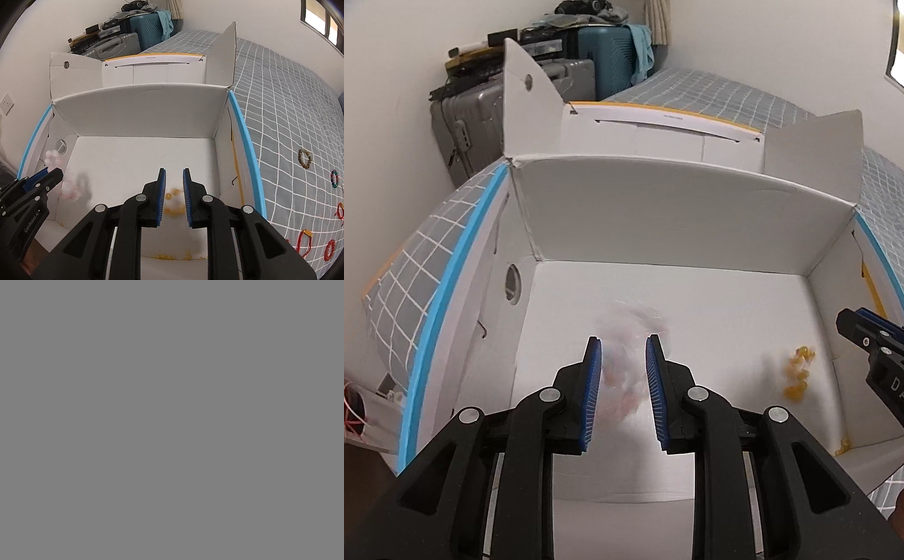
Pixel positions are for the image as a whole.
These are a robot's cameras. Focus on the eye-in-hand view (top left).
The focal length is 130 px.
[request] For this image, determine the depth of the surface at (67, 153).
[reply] 22.9 cm
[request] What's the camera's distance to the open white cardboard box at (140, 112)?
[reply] 21.0 cm
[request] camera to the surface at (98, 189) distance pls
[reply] 20.1 cm
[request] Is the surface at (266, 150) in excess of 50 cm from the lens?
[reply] No
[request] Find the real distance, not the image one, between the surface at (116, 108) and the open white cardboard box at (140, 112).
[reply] 4.1 cm
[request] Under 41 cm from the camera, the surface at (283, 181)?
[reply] Yes
